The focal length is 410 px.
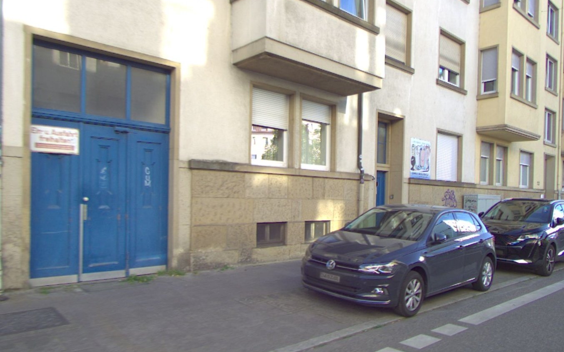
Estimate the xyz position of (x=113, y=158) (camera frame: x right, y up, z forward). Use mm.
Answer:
(-2871, 284, 6976)

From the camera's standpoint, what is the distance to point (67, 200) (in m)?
6.46

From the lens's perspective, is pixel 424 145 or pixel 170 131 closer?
pixel 170 131

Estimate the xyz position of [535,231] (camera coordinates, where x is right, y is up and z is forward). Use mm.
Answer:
(5452, -1167, 9054)

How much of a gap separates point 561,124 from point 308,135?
18.7 meters

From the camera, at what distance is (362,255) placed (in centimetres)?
548

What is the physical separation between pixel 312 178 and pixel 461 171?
780cm

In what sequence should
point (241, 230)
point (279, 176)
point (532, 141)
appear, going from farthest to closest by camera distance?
1. point (532, 141)
2. point (279, 176)
3. point (241, 230)

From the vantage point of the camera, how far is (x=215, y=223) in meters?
7.95

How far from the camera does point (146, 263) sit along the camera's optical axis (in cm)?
727

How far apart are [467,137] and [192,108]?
37.0 ft

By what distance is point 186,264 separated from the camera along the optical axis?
756cm

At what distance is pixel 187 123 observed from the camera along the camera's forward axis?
771 centimetres

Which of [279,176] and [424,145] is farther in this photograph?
[424,145]

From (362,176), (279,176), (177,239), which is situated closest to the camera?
(177,239)

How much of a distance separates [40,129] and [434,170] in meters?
11.5

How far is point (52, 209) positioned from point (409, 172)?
32.3 feet

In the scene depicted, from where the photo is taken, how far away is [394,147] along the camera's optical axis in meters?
12.8

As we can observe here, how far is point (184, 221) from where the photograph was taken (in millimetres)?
7593

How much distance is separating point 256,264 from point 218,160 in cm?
218

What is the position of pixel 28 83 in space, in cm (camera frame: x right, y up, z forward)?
(-376, 132, 610)

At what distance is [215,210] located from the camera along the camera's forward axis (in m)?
7.97

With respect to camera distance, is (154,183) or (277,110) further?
(277,110)
